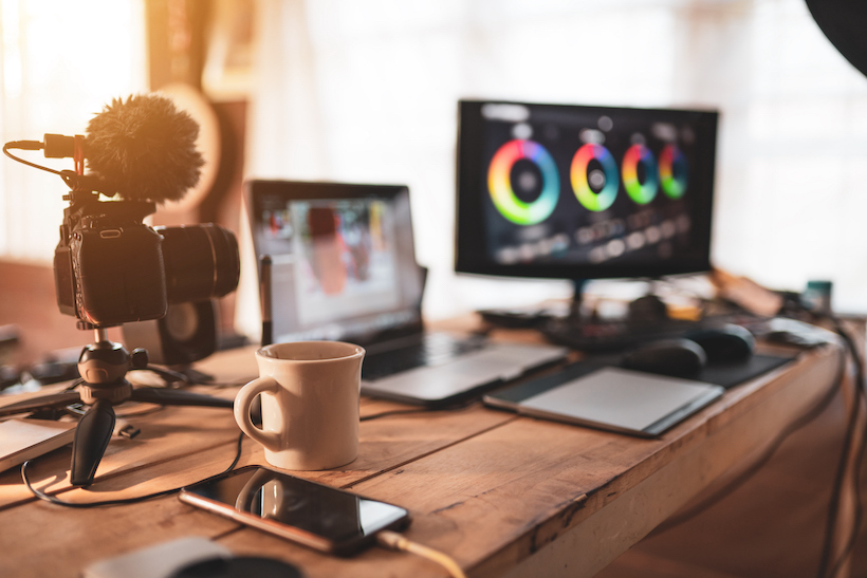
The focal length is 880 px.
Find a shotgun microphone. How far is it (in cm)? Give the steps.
Location: (129, 151)
Opposite edges: (4, 151), (197, 151)
Size in the image = 197 − 4 = 193 px
Real size ≈ 16.5 cm
Distance from the camera = focal length × real size / size in the image = 880 × 16.5 / 193 = 75.2 cm
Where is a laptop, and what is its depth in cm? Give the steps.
Location: (369, 291)
Opposite edges: (248, 186), (486, 389)
Size in the image = √((486 − 248)² + (389 − 186)²) = 313 px
Real size ≈ 36.9 cm
Distance from the camera = focal length × real size / size in the image = 880 × 36.9 / 313 = 103.7 cm
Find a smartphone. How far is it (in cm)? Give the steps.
Location: (296, 508)
Opposite edges: (182, 489), (404, 527)
Size in the image = √((404 − 182)² + (527 − 489)²) = 225 px
Real size ≈ 15.9 cm
Distance from the camera = focal length × real size / size in the image = 880 × 15.9 / 225 = 62.2 cm
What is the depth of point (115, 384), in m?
0.779
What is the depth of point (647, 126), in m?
1.284
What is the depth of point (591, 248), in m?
1.269
